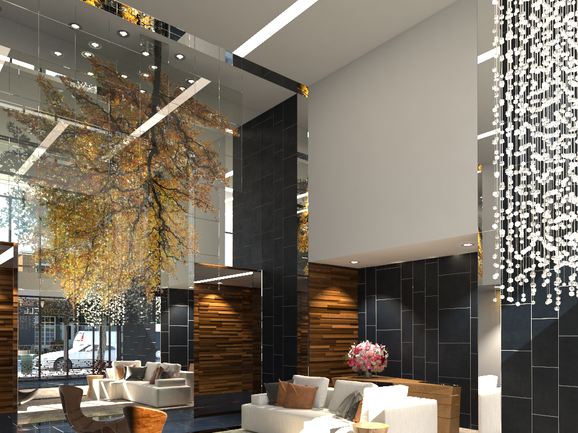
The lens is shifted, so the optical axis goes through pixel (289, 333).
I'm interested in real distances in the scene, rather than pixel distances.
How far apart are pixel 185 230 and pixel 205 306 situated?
187 inches

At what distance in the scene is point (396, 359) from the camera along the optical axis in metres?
8.78

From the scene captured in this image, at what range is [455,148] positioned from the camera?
6.47 meters

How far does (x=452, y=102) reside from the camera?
21.4 ft

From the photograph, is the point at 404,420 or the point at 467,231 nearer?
the point at 404,420

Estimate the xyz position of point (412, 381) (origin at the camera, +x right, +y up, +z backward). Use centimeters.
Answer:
(198, -78, -777)

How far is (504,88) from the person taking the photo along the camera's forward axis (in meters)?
5.96

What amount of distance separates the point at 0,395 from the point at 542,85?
9.88 metres

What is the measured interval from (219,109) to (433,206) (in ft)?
12.8

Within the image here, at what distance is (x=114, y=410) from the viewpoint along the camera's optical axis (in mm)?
7792

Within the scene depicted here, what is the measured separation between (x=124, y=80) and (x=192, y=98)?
110 cm

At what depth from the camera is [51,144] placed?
20.8ft

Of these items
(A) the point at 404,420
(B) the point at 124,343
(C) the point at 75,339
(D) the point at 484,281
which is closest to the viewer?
(A) the point at 404,420

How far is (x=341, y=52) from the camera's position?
7.65 meters

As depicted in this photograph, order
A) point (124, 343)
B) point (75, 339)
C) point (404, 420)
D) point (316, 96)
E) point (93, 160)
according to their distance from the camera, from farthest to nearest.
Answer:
point (316, 96)
point (124, 343)
point (75, 339)
point (93, 160)
point (404, 420)

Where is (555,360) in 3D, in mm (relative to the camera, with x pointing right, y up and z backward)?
(3014, -309, -5511)

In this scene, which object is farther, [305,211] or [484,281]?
[305,211]

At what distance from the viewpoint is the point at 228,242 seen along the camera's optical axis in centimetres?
921

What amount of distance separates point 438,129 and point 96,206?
4.82 meters

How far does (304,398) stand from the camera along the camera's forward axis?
701 cm

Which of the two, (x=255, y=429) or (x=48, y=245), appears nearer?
(x=48, y=245)

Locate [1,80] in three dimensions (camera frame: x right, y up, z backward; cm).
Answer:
(-353, 311, -599)

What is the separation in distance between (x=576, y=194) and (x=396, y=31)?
3733mm
